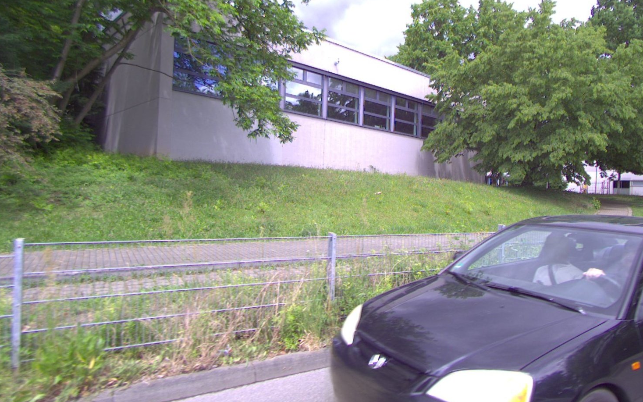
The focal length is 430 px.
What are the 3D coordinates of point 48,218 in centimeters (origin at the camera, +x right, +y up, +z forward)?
(-575, -35, 959)

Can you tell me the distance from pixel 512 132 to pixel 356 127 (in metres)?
9.41

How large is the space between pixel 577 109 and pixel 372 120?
15.4 m

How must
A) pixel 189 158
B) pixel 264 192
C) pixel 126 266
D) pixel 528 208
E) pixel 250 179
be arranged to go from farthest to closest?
pixel 528 208 > pixel 189 158 > pixel 250 179 > pixel 264 192 > pixel 126 266

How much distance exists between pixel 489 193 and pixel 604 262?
17.3m

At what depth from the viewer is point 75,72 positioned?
14662mm

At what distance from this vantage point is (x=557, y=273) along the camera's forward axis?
13.0 ft

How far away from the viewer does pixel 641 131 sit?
23.1m

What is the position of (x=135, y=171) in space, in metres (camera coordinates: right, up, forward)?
(-5.81, 0.89, 14.03)

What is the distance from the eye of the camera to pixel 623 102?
67.7 ft

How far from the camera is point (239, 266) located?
25.2 ft

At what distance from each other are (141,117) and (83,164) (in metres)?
7.69

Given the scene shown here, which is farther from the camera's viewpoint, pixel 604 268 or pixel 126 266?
pixel 126 266

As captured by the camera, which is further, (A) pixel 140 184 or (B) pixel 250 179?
(B) pixel 250 179

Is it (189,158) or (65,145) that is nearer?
(65,145)

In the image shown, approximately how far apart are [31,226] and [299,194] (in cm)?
699

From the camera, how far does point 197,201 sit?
12.1m

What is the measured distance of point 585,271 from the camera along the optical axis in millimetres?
3810

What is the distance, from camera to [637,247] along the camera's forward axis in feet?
14.4

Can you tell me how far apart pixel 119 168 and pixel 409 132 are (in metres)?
21.5

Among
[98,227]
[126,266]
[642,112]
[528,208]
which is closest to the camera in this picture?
[126,266]

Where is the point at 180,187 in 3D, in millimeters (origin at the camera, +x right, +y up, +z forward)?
(-4023, 374, 12694)

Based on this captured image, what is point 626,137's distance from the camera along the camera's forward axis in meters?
24.4
